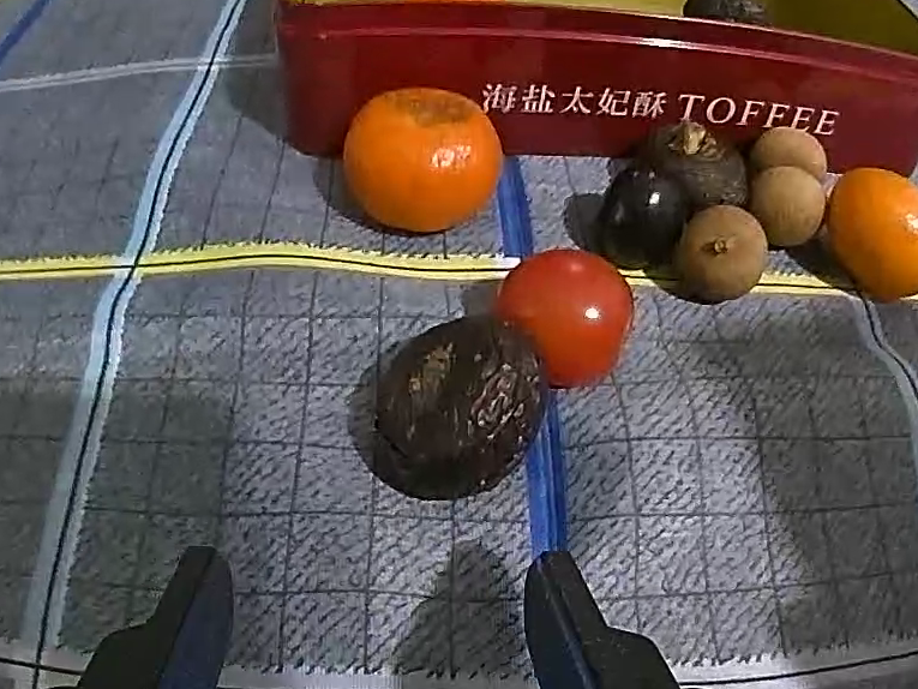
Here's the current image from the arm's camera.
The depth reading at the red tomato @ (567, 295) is 6.0 inches.
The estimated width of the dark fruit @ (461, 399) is 1.3 inches.
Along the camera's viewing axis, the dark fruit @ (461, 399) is 5.4 inches out.
